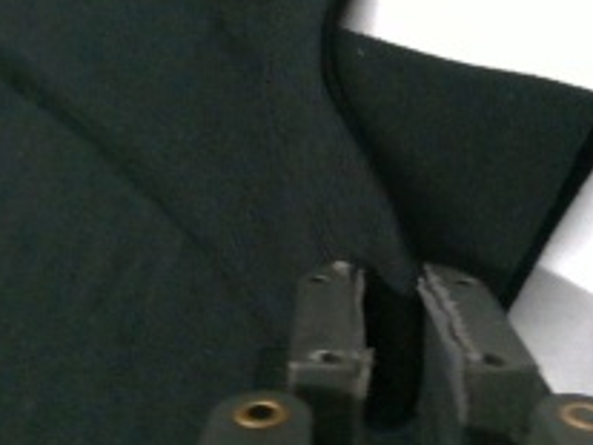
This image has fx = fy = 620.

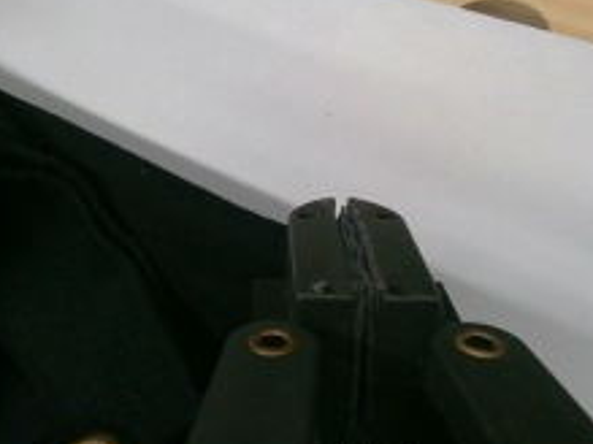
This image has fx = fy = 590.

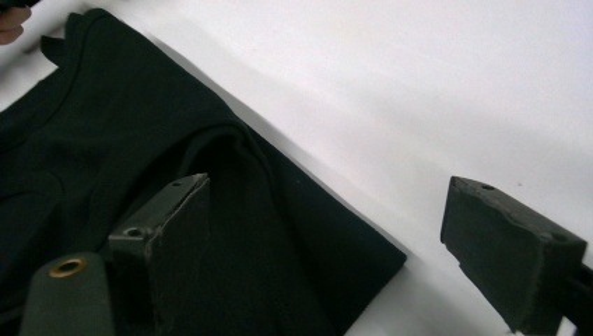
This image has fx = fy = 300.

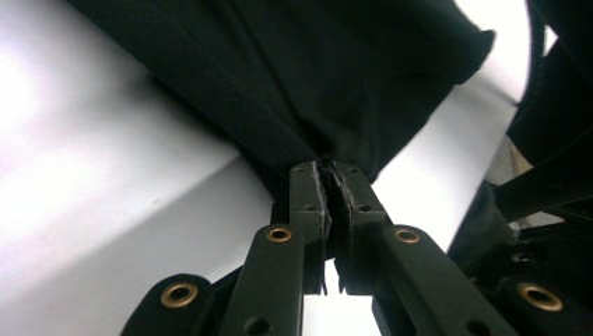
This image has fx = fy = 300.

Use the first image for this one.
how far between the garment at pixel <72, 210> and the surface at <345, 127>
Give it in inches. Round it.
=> Around 4 inches
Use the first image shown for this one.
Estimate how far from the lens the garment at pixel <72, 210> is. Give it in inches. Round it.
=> Around 8 inches
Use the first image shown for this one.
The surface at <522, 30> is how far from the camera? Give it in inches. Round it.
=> Around 6 inches
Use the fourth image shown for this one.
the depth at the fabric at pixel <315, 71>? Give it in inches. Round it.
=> Around 7 inches
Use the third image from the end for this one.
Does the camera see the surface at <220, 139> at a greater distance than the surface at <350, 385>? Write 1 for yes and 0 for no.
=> 1
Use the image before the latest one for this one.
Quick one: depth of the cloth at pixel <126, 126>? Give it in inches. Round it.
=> Around 8 inches
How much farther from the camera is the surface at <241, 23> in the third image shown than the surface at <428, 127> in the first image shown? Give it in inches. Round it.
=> 5 inches
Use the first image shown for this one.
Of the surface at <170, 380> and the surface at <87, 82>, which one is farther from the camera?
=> The surface at <87, 82>
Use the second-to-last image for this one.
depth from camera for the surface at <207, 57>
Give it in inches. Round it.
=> Around 9 inches
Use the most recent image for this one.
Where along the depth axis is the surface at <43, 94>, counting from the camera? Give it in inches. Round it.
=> Around 5 inches
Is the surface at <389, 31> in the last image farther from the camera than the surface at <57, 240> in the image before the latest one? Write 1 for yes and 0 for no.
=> 1
